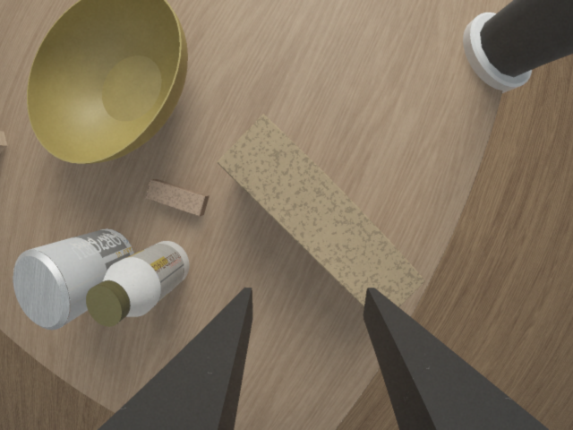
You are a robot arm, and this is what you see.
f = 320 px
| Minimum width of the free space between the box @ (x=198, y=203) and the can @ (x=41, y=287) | 2.0 inches |
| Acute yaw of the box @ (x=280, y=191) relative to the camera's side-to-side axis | 45° |
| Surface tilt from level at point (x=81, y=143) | 55° |
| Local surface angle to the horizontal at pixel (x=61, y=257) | 90° |
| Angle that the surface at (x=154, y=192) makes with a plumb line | 90° |
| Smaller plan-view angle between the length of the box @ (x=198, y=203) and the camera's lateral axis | 17° |
